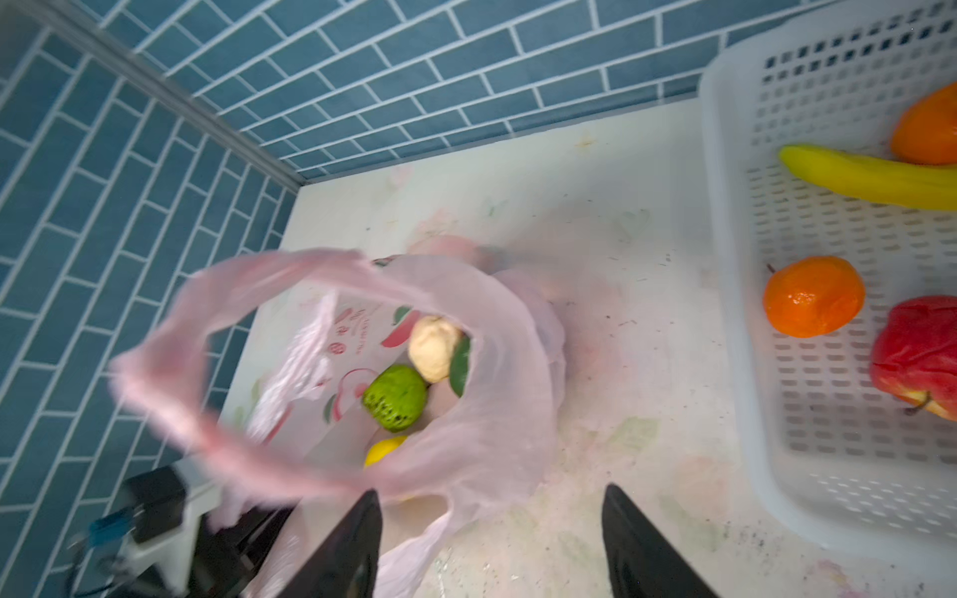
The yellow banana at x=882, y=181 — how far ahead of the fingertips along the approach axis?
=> 21.8 centimetres
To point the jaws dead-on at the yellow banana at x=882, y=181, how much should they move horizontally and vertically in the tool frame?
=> Right by 31.8 centimetres; up by 5.5 centimetres
